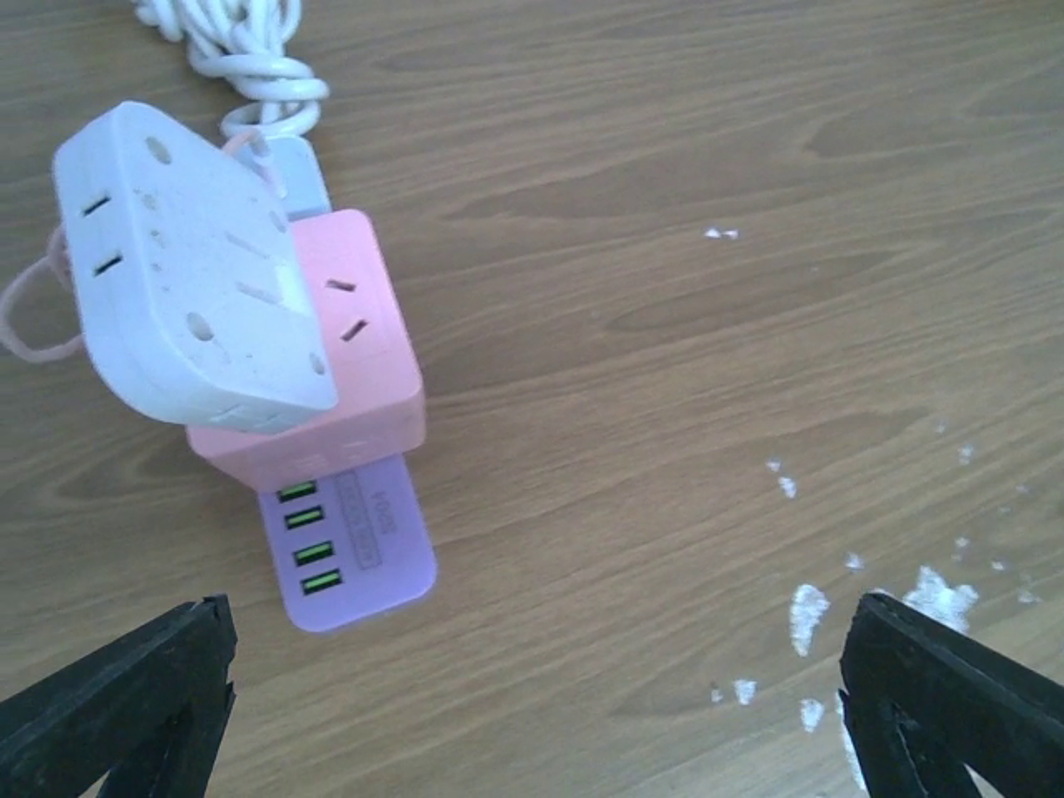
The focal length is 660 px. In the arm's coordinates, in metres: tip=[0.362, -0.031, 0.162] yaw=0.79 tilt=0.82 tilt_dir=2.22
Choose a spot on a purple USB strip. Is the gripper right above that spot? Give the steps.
Purple USB strip: pixel (349, 536)
Spot straight below the gripper: (474, 648)
Offset right in the picture ≈ -0.044 m
Offset up in the picture ≈ 0.034 m
Picture right, in the arm's axes = (cos(yaw), sin(yaw)) = (cos(0.79), sin(0.79)) = (0.704, 0.710)
Picture up, in the arm's axes = (-sin(yaw), cos(yaw)) = (-0.710, 0.704)
Move = offset right × picture right + offset up × picture up = -0.044 × (0.704, 0.710) + 0.034 × (-0.710, 0.704) = (-0.055, -0.007) m
New position = tip + move = (0.362, -0.031) + (-0.055, -0.007) = (0.307, -0.038) m
Length of the move = √((-0.055)² + (-0.007)²) = 0.055 m
Lined up (within 0.02 m)? 0.055 ≥ 0.02, so no
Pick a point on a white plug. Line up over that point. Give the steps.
White plug: pixel (201, 331)
Spot straight below the gripper: (474, 648)
Offset right in the picture ≈ -0.060 m
Offset up in the picture ≈ 0.055 m
Picture right, in the arm's axes = (cos(yaw), sin(yaw)) = (cos(0.79), sin(0.79)) = (0.704, 0.710)
Picture up, in the arm's axes = (-sin(yaw), cos(yaw)) = (-0.710, 0.704)
Move = offset right × picture right + offset up × picture up = -0.060 × (0.704, 0.710) + 0.055 × (-0.710, 0.704) = (-0.081, -0.004) m
New position = tip + move = (0.362, -0.031) + (-0.081, -0.004) = (0.281, -0.035) m
Length of the move = √((-0.081)² + (-0.004)²) = 0.081 m
Lined up before the move (within 0.02 m)? 0.081 ≥ 0.02, so no
